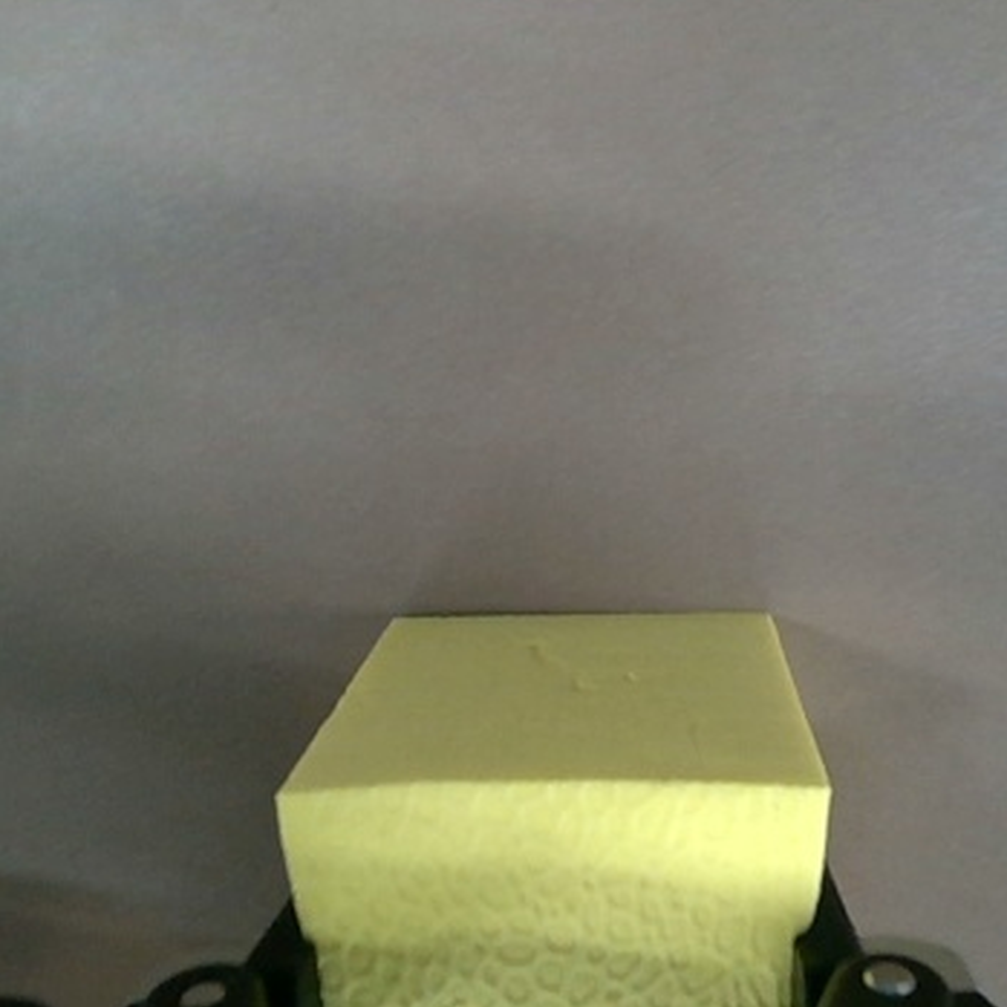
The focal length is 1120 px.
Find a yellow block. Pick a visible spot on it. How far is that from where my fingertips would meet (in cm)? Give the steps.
Where the fingertips would meet: pixel (574, 875), depth: about 16.4 cm
Yellow block: pixel (555, 823), depth: about 12.1 cm
Forward = object depth - fingertip depth = 12.1 - 16.4 = -4.3 cm
Right of the fingertips: about 0.1 cm
Down from the fingertips: about -2.1 cm
Distance = sqrt(forward^2 + right^2 + down^2) = sqrt((-4.3)^2 + 0.1^2 + (-2.1)^2) = 4.8 cm
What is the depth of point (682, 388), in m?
0.173
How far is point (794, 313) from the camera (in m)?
0.171
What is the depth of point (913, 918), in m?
0.187
